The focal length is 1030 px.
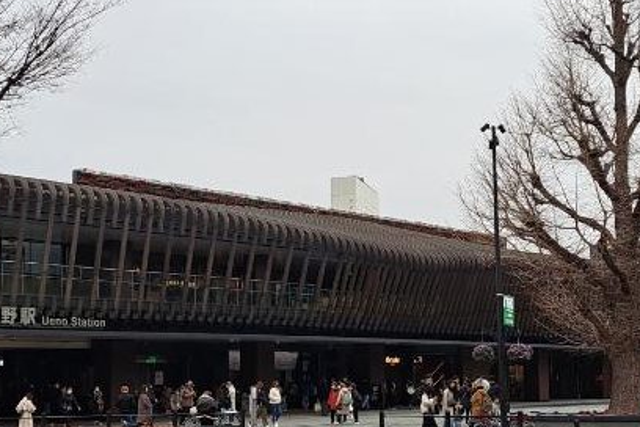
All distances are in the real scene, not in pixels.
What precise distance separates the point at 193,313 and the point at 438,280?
16214mm

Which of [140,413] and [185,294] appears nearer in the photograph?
[140,413]

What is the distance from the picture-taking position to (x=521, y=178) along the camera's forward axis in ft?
102

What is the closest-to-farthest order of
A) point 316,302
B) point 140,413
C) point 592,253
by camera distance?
1. point 140,413
2. point 592,253
3. point 316,302

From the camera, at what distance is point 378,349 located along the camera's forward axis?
53.2 meters

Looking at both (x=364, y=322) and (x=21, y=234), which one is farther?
(x=364, y=322)

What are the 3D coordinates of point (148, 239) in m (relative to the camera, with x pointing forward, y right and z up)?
(40.34, -6.76, -1.02)

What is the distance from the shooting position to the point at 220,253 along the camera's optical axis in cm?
4487

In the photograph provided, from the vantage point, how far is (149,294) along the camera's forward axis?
41158mm

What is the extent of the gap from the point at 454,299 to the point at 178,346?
648 inches

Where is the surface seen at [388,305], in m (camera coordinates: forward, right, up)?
(51.38, 3.41, -4.59)

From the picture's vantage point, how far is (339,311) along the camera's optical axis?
4864 cm

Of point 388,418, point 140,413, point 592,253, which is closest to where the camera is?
point 140,413

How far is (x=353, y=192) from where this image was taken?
216 ft

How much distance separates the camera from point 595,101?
101ft

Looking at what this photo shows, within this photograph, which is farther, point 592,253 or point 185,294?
point 185,294

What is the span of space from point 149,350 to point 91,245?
19.5 feet

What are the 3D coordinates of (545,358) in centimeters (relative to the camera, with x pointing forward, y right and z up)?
(6391, 1396, -901)

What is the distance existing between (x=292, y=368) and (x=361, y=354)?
4.01 meters

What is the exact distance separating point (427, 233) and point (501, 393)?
38743mm

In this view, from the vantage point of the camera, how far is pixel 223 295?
43765 millimetres

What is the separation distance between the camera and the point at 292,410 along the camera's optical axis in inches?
1984

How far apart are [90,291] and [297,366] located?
51.1 feet
